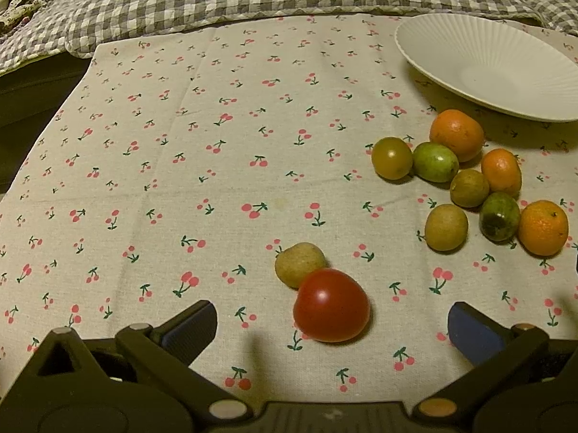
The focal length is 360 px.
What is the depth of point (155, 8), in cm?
38.9
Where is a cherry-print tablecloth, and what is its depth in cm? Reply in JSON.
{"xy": [194, 129], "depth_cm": 28.7}
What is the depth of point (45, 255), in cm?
20.9
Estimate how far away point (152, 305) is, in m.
0.191
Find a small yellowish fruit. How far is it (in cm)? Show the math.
Location: (300, 264)
Edge pixels: (278, 278), (319, 249)
Apparent size = √((319 - 278)² + (278 - 249)²) = 50 px
Actual size ≈ 2.8 cm
Depth = focal length × actual size / apparent size = 360 × 2.8 / 50 = 20.2 cm
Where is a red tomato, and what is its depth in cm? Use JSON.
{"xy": [331, 305], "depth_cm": 16.5}
